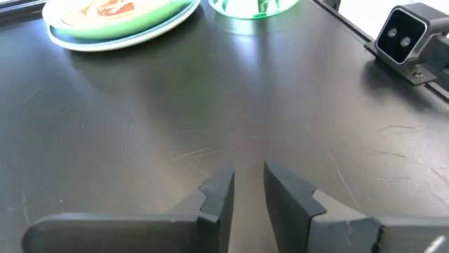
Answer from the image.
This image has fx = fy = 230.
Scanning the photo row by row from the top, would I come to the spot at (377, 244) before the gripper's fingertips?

no

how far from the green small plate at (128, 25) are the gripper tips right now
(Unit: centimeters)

~30.1 centimeters

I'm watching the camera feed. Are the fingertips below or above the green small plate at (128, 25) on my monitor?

below

